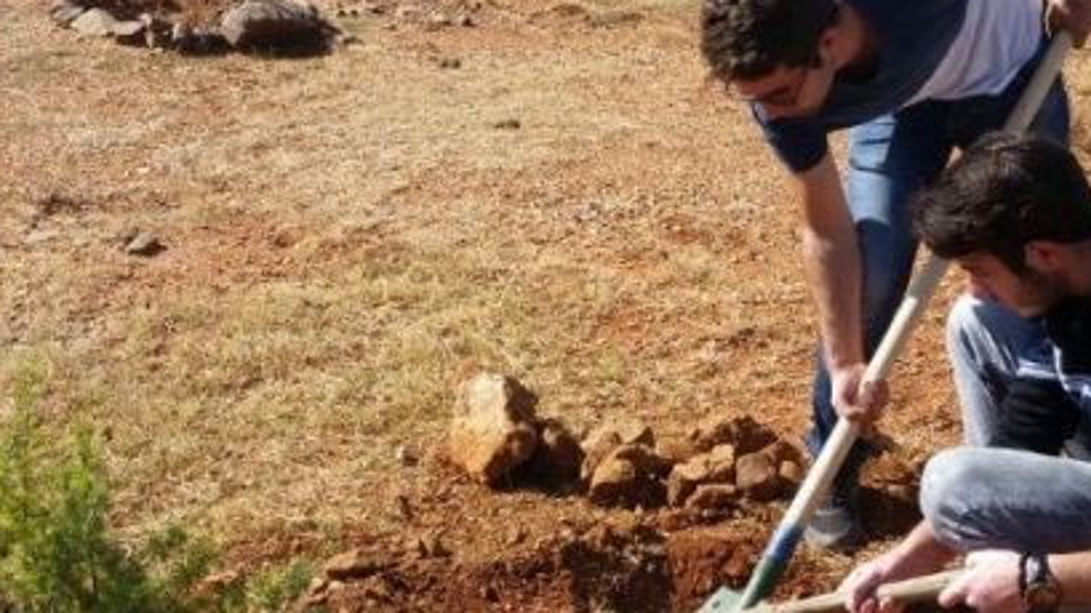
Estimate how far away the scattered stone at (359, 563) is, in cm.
339.1
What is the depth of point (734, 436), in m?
3.92
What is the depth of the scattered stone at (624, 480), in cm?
373.4
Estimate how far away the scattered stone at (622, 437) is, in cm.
390.6
